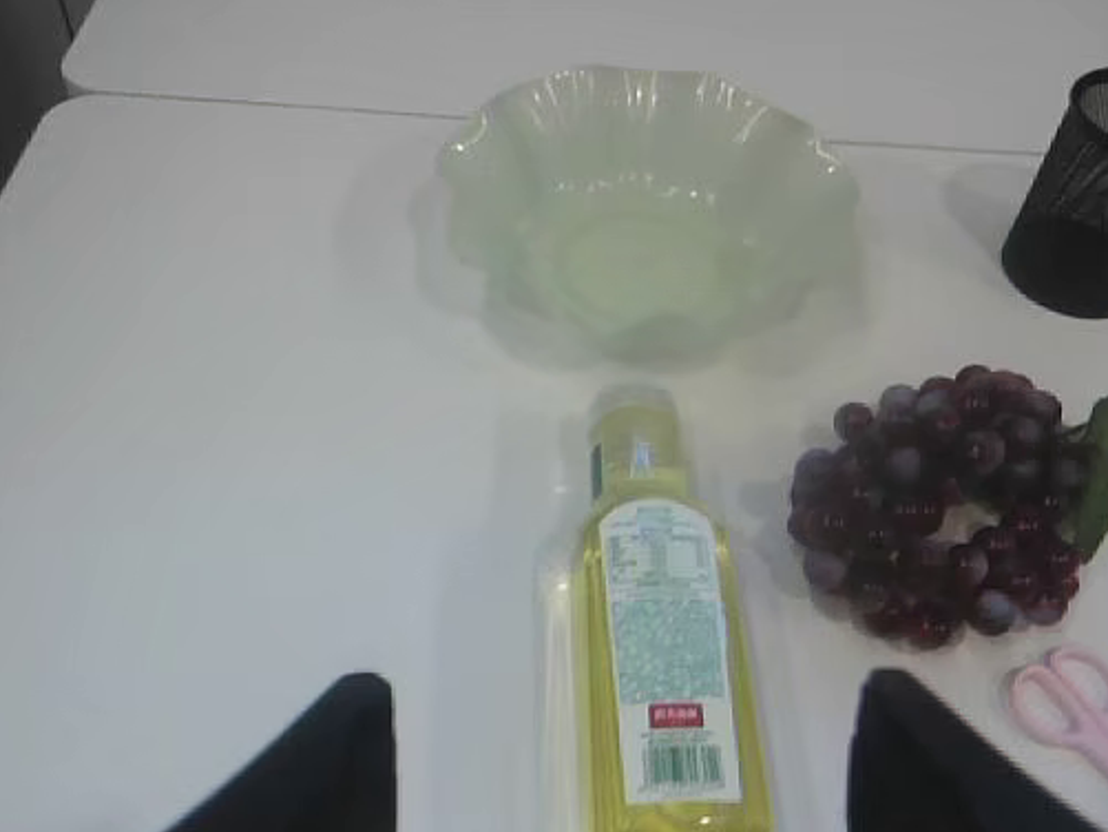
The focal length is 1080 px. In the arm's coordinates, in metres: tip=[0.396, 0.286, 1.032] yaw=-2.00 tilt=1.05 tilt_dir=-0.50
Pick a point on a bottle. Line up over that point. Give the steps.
Bottle: at (666, 645)
Where the gripper would land: below the picture
Error right in the picture ≈ 0.047 m
Error up in the picture ≈ 0.133 m
Picture right, in the arm's axes = (cos(yaw), sin(yaw)) = (cos(-2.00), sin(-2.00)) = (-0.416, -0.909)
Picture up, in the arm's axes = (-sin(yaw), cos(yaw)) = (0.909, -0.416)
Move = error right * picture right + error up * picture up = 0.047 * (-0.416, -0.909) + 0.133 * (0.909, -0.416) = (0.101, -0.098) m
Goal = tip + move = (0.396, 0.286) + (0.101, -0.098) = (0.497, 0.188) m
Distance to move = sqrt(0.101^2 + (-0.098)^2) = 0.141 m
Already lined up (within 0.02 m)? 0.141 >= 0.02, so no
